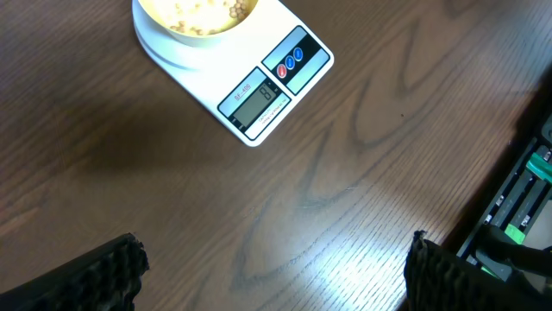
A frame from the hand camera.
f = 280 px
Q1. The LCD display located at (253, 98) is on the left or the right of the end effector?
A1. left

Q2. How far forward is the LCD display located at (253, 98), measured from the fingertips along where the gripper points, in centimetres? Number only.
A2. 24.0

